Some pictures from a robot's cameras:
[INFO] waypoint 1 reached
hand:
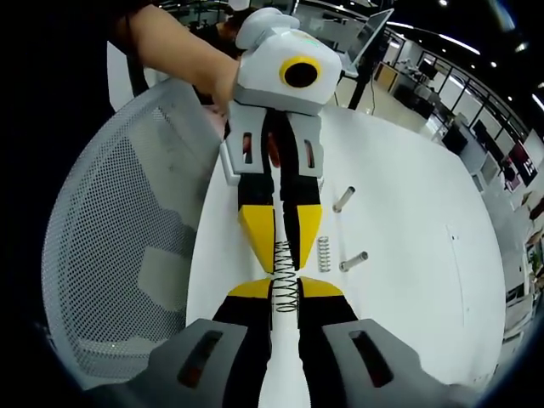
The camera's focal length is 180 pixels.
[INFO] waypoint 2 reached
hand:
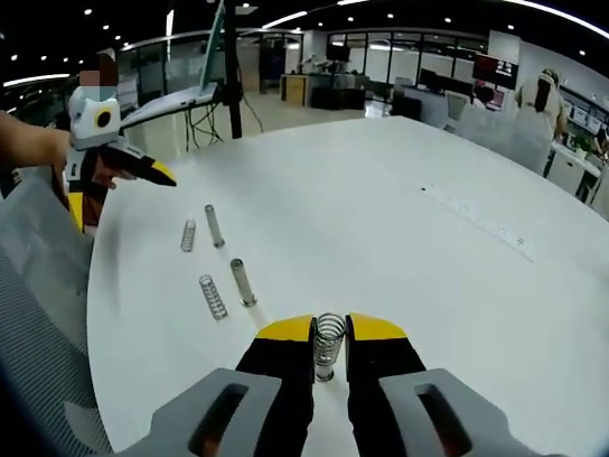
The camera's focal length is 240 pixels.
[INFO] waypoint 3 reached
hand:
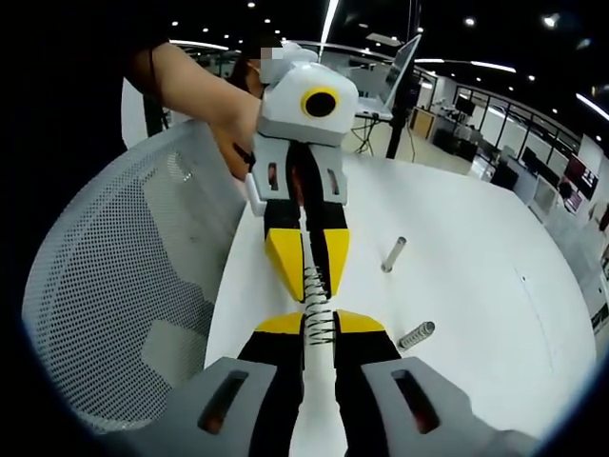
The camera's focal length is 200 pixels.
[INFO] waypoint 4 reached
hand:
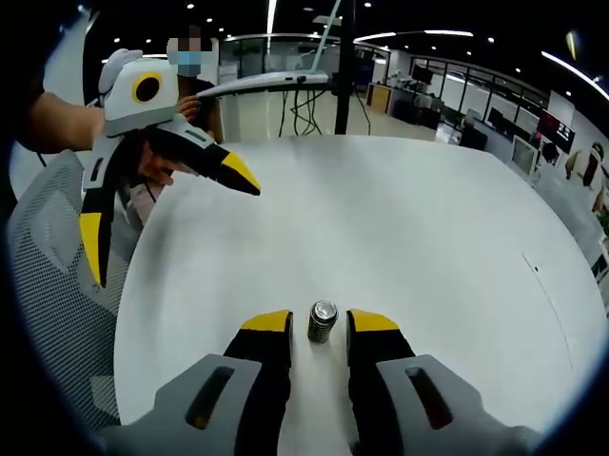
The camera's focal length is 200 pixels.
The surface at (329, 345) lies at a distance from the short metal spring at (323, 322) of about 2 inches.
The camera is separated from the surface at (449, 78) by 127 inches.
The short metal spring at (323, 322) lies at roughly 4 inches from the camera.
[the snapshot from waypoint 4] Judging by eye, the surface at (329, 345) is 5 inches from the camera.
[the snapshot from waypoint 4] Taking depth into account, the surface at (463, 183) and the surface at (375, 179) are 9 inches apart.
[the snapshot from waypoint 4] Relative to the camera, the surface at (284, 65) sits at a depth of 150 inches.
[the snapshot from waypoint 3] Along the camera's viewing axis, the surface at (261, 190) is 5 inches out.
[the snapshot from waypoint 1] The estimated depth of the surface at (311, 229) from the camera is 5 inches.
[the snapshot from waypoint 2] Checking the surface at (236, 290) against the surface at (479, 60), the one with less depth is the surface at (236, 290).
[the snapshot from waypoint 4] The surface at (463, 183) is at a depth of 14 inches.
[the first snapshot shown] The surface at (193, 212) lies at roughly 11 inches from the camera.
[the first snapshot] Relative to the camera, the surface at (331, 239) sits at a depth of 10 inches.
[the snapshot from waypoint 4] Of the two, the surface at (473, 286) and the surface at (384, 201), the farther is the surface at (384, 201).
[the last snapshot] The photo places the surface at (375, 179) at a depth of 13 inches.
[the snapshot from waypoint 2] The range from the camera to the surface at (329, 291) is 10 inches.
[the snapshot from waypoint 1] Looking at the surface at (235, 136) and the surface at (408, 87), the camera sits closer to the surface at (235, 136).
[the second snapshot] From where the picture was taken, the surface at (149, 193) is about 16 inches away.
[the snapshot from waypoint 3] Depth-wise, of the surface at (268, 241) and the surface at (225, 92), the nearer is the surface at (268, 241).
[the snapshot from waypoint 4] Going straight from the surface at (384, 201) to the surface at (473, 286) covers 7 inches.
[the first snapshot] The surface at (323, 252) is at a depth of 10 inches.
